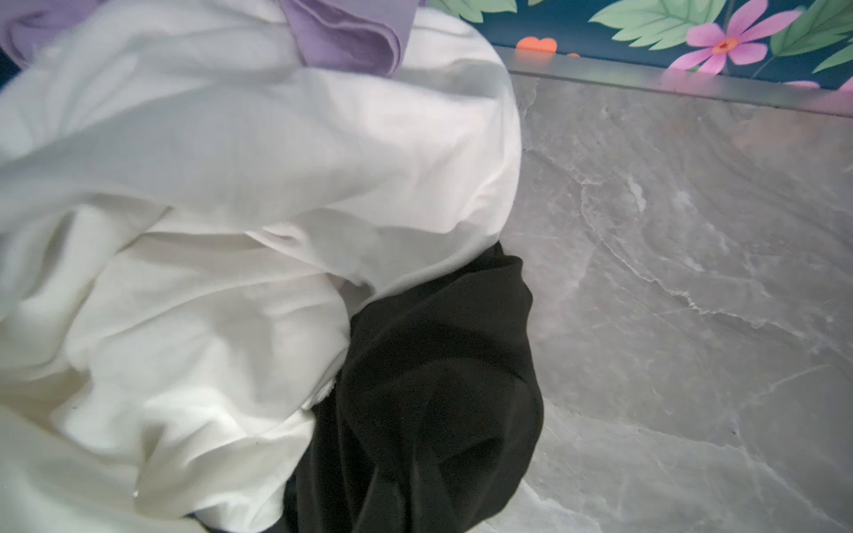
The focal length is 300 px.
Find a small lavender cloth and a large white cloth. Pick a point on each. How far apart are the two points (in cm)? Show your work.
Small lavender cloth: pixel (351, 36), depth ≈ 13.0 cm
Large white cloth: pixel (134, 341), depth ≈ 10.7 cm
Gap across the image ≈ 14.0 cm
Depth gap = 13.0 - 10.7 = 2.3 cm
Straight-line distance = √(gap across the image² + depth gap²) = √(14.0² + 2.3²) = 14.2 cm
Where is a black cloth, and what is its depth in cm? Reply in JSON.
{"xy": [416, 459], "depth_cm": 7.5}
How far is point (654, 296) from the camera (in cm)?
20.2
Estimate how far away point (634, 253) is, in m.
0.207
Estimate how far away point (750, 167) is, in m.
0.213
